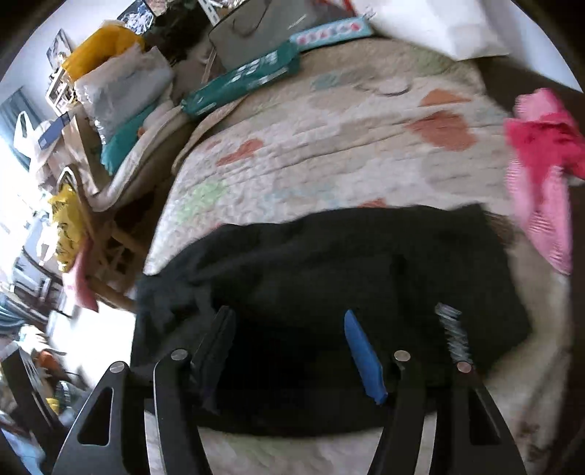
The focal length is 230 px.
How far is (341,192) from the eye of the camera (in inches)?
9.48

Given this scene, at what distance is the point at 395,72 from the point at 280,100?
27.4 cm

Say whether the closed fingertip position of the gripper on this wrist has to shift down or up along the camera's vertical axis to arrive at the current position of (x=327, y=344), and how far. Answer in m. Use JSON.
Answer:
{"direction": "down", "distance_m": 0.030}

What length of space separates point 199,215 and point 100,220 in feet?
2.332

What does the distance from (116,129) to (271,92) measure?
19.99 inches

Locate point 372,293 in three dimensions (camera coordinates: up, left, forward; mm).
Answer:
(-30, -59, 149)

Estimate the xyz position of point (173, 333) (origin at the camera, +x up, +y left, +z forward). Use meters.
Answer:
(-0.080, 0.112, 0.188)

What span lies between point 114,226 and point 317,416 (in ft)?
3.131

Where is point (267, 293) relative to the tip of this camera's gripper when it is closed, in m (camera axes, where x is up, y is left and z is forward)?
(0.000, 0.020, 0.062)

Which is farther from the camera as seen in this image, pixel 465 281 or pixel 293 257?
pixel 293 257

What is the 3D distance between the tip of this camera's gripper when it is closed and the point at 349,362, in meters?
0.059

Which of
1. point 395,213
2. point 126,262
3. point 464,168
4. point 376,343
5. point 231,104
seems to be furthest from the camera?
point 126,262

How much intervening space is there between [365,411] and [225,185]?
0.330 metres

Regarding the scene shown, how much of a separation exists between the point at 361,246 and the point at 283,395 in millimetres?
126

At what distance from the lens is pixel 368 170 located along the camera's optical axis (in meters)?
0.240

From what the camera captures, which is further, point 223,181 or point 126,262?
point 126,262

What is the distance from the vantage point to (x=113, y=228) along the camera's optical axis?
701mm

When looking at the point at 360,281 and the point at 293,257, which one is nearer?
the point at 360,281

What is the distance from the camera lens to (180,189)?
391mm

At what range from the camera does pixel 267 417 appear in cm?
13.4

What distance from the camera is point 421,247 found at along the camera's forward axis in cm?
13.7

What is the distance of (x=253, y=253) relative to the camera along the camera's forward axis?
0.695 ft

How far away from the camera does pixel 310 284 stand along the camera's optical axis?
177 millimetres

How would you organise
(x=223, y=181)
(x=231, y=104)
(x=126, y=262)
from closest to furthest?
1. (x=223, y=181)
2. (x=231, y=104)
3. (x=126, y=262)

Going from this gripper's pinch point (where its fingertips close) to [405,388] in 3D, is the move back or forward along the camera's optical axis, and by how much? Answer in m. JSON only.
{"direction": "back", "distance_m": 0.073}

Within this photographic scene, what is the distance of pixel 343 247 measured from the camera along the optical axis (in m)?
0.175

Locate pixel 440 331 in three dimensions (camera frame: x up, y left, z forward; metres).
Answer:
(-0.053, -0.101, 0.118)
